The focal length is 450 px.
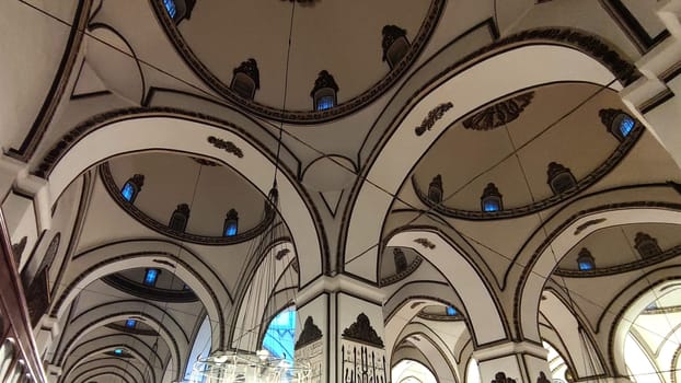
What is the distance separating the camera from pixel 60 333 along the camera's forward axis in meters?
11.9

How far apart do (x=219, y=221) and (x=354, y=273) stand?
494cm

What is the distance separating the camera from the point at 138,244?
31.7 ft

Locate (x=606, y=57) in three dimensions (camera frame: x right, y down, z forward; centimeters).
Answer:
(242, -122, 405)

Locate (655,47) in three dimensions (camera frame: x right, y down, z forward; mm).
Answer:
(2448, -1120, 3465)

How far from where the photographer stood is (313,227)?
6.96 metres

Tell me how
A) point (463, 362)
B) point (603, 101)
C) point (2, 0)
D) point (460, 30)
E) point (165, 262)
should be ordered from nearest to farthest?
point (2, 0)
point (460, 30)
point (603, 101)
point (165, 262)
point (463, 362)

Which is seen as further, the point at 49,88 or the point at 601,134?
the point at 601,134

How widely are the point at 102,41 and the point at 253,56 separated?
2524mm

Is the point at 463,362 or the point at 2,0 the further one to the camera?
the point at 463,362

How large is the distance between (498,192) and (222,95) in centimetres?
577

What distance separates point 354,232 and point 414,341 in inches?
355

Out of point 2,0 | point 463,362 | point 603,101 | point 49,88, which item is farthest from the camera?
point 463,362

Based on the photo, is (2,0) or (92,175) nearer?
(2,0)

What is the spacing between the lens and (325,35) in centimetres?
724

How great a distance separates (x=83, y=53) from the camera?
16.9 ft

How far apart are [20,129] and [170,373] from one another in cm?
1252

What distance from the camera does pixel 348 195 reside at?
697cm

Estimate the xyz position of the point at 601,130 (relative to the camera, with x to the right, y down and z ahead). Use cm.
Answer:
(466, -108, 795)

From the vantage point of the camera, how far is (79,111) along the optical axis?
539 cm

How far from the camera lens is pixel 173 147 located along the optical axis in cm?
668

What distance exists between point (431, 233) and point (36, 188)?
6398 mm

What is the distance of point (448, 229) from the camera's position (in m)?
8.85
